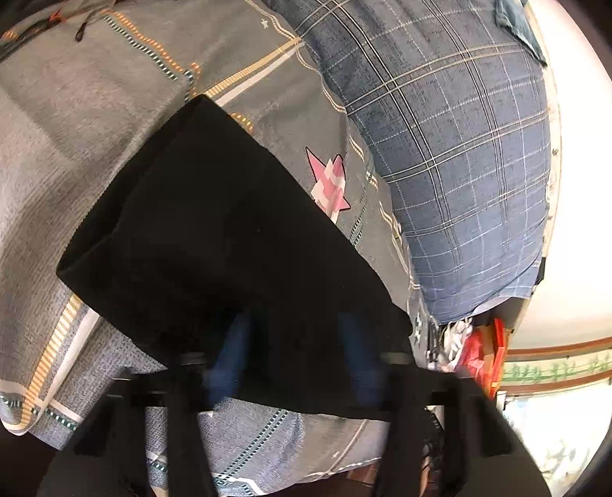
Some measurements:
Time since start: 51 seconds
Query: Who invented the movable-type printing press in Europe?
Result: Johannes Gutenberg introduced it in the 15th century.
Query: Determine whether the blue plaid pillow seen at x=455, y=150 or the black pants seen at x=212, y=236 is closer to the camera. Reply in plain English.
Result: The black pants is nearer the lens.
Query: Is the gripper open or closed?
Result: It is open.
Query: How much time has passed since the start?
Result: 51 seconds
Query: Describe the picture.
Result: A folded black garment lies on a grey patterned bedspread beside a blue plaid pillow, with dark gripper fingers at the bottom edge.
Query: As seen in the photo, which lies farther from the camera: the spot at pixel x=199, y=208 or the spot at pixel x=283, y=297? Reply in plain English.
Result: The farther one is the spot at pixel x=283, y=297.
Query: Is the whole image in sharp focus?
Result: No, the fingers at the bottom edge are blurry while the fabric behind them is fairly clear.
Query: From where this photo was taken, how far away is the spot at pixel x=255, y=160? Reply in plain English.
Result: That's 11.9 centimeters.
